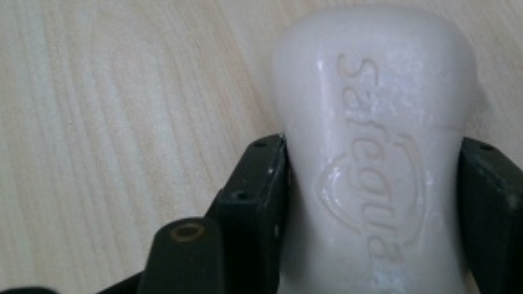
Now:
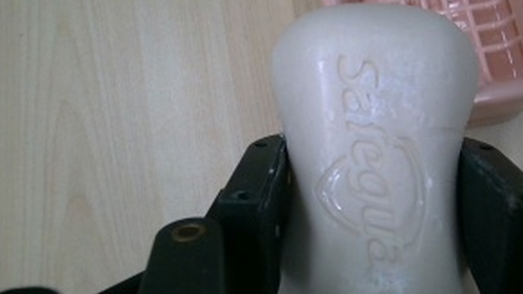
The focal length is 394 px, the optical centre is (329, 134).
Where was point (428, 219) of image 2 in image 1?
moved
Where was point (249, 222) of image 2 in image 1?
on the gripper
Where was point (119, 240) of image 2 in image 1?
out of view
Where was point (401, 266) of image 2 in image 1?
moved
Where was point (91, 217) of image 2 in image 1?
out of view
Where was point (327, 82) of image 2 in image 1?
moved
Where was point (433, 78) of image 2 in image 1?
moved
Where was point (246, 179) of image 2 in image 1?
on the gripper
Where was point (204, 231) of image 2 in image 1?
on the gripper
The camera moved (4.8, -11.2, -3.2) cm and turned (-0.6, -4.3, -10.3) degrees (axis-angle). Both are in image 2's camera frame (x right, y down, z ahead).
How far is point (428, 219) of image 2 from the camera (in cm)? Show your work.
Match in image 1: it moved, so can't triangulate
Estimated depth ~ 7.0 cm
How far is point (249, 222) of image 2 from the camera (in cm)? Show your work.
Match in image 1: it moves with the camera, so can't triangulate
Estimated depth ~ 6.5 cm
